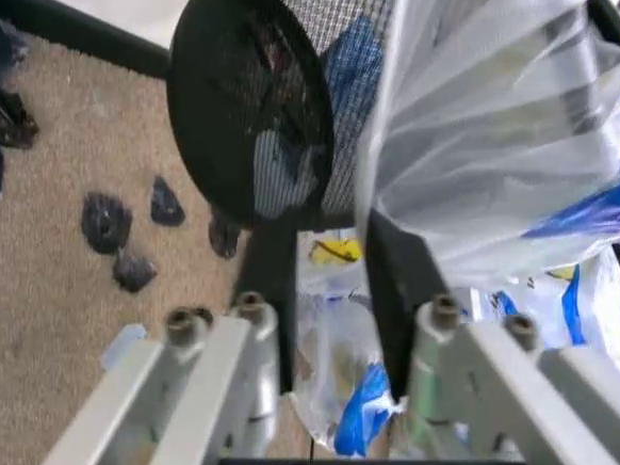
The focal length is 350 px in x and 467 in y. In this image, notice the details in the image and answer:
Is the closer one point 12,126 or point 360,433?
point 12,126

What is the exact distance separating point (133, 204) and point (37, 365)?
0.18 meters

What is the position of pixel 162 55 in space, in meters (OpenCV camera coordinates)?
(-0.224, -0.200, 0.515)

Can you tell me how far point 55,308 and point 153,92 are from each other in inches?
11.19

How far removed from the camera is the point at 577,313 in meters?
0.57

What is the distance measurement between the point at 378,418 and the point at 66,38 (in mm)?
594

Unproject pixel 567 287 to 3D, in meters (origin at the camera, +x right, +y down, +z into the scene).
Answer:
(0.438, 0.070, 0.590)

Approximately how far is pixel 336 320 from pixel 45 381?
38.0 centimetres

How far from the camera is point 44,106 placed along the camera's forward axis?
39.9cm

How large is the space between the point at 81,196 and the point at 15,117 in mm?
90

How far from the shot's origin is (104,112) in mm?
456

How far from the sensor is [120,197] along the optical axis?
44.0cm

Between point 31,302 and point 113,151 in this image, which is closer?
point 31,302

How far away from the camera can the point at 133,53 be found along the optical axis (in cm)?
48.8

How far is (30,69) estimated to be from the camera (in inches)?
15.68

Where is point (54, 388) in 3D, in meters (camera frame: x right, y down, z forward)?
(-0.255, 0.117, 0.336)

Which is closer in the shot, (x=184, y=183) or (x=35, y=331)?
(x=35, y=331)

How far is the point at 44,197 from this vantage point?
1.225 ft

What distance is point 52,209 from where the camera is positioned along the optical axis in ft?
1.24

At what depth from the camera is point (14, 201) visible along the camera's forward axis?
1.157ft

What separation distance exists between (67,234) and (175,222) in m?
0.14
